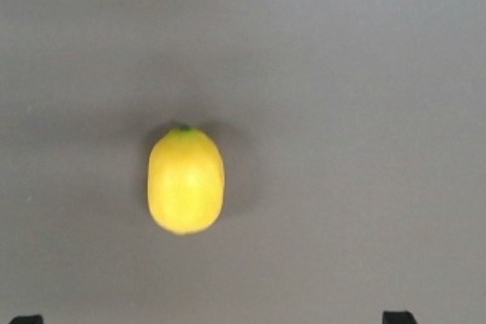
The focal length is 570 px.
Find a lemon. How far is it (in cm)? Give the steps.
Position in the image: (186, 181)
Opposite edges: (186, 126), (186, 234)
Apparent size = 234 - 126 = 108 px
Physical size ≈ 8.6 cm
Distance = focal length × physical size / apparent size = 570 × 8.6 / 108 = 45.4 cm
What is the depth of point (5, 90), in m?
0.471
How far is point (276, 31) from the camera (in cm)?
46.0
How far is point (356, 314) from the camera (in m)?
0.531
